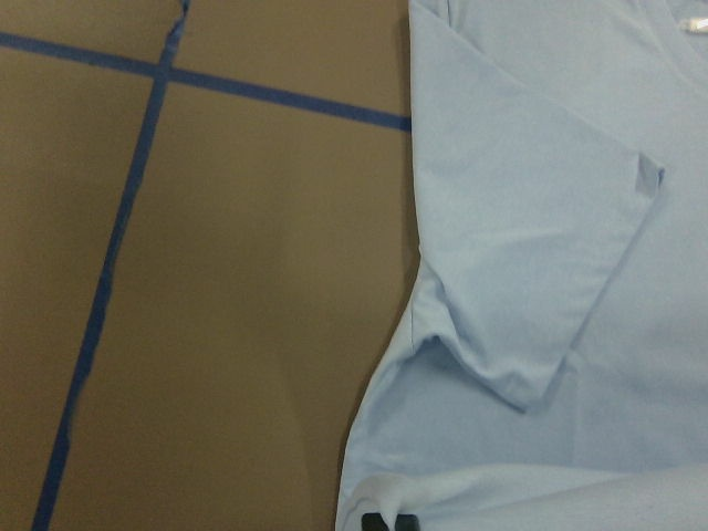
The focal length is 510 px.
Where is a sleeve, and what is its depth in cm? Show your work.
Location: (534, 201)
Edges: (412, 305), (539, 94)
Apparent span = √((539 − 412)² + (305 − 94)²) = 246 px
True span ≈ 16.5 cm
Depth = focal length × true span ÷ apparent span = 510 × 16.5 ÷ 246 = 34.2 cm
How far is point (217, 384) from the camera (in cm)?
31.4
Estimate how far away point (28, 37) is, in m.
0.342
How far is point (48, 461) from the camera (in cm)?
30.3
